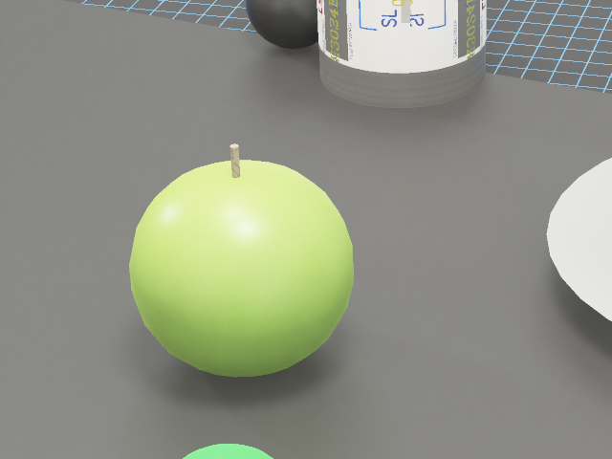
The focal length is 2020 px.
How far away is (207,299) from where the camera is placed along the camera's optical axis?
58.9 centimetres

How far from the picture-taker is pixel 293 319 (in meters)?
0.594

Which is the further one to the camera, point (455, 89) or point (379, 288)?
point (455, 89)

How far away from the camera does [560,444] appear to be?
0.587m

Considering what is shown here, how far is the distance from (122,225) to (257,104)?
105 mm

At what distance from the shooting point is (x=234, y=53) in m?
0.838

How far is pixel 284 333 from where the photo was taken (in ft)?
1.951

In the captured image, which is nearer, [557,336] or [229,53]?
[557,336]

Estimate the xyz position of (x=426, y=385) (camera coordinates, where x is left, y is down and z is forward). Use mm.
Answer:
(-37, 48, 616)

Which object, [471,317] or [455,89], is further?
[455,89]

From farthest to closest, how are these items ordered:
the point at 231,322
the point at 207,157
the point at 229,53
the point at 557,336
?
the point at 229,53 → the point at 207,157 → the point at 557,336 → the point at 231,322

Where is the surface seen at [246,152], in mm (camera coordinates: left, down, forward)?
(22, -29, 758)

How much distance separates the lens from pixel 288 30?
0.819 metres

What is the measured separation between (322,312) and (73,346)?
0.299 ft

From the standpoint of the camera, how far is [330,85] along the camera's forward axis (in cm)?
80.1

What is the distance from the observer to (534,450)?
58.5cm

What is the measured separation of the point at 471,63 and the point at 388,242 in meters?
0.124

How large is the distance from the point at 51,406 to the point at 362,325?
104 millimetres

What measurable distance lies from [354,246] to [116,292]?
0.275ft

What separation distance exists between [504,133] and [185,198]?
0.653 ft

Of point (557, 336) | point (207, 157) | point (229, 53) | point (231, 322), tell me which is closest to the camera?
point (231, 322)

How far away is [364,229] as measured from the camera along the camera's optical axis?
0.703 metres

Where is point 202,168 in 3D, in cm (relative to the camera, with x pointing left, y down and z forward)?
(3.2, -1.8, 61.4)
